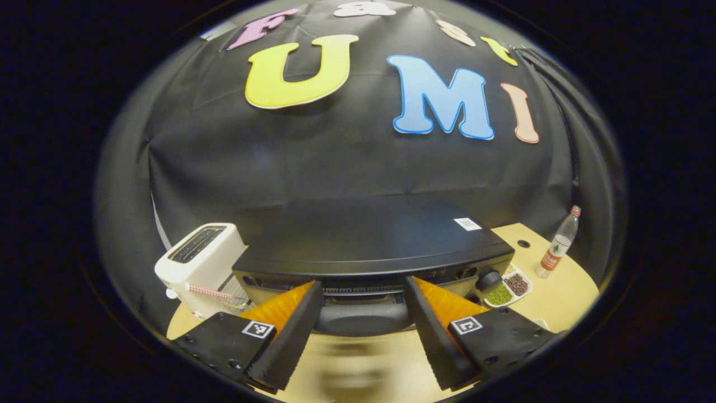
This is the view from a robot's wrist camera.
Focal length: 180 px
**Question:** How much is the distance from point (414, 95) to point (230, 129)? (Unit: cm) No need to be exact. Return JSON.
**Answer:** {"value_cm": 52}

**Question:** If you measured straight from point (483, 294) to point (357, 86) with a ruler, what would you get? (Unit: cm) No need to be exact. Return JSON.
**Answer:** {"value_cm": 55}

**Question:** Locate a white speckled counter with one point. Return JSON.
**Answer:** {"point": null}

